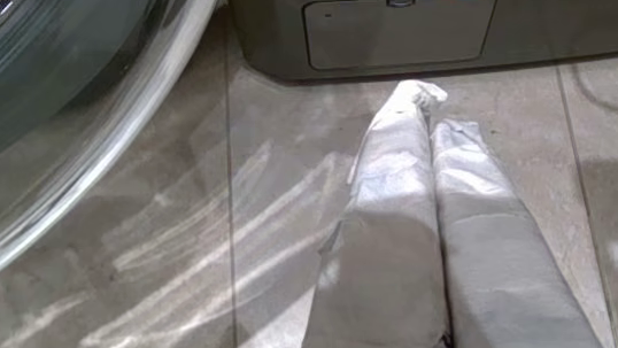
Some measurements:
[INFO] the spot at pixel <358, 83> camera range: 29 in
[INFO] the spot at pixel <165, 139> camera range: 28 in
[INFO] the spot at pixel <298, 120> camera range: 28 in
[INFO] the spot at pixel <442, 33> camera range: 25 in
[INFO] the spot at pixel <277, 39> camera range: 25 in
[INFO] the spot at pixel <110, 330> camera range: 26 in
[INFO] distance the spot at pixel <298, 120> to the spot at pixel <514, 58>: 8 in
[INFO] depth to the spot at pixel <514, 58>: 27 in
